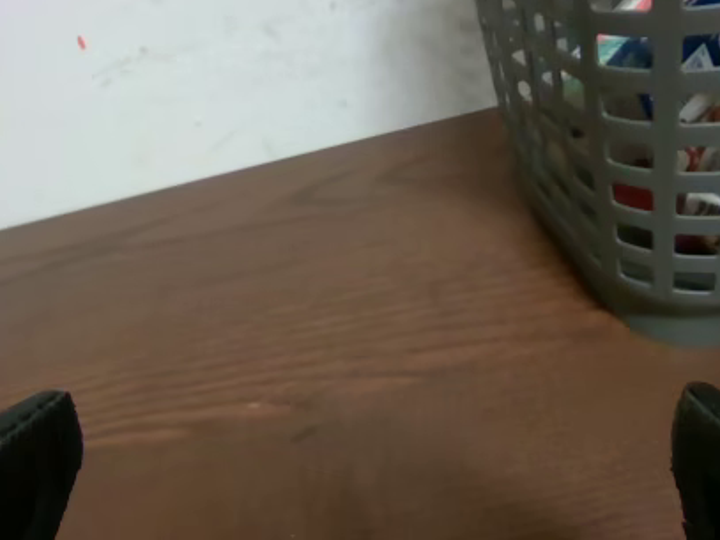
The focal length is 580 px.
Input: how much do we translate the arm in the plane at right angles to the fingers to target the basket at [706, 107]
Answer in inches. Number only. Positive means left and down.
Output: -5, -1
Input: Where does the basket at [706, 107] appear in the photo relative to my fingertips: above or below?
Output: above
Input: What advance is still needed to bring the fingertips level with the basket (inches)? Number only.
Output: 6
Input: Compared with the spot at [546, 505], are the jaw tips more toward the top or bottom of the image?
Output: top
